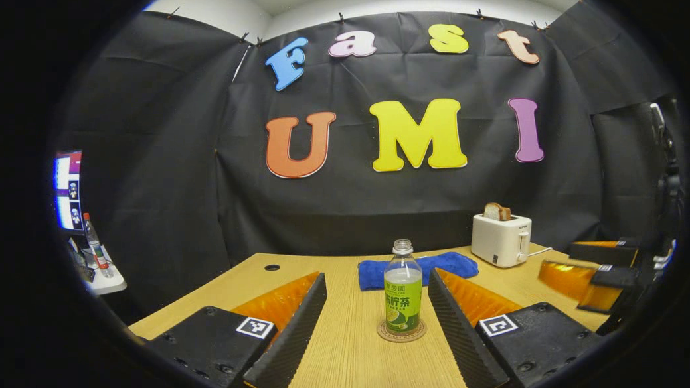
Q1. Give me the depth of the spot at (x=477, y=331). Answer in inches.
A1. 2.3 inches.

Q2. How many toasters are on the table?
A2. There is one toaster on the table.

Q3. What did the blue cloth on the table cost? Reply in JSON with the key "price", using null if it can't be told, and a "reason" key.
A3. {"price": null, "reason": "The photo does not show what the blue cloth cost."}

Q4. Which of the spot at (x=475, y=303) and the coaster at (x=386, y=333) is at the front, depth-wise?
A4. The spot at (x=475, y=303).

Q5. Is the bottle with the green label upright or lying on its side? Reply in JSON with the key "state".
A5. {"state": "upright"}

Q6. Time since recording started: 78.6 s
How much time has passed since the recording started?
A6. 78.6 seconds have passed since the recording started.

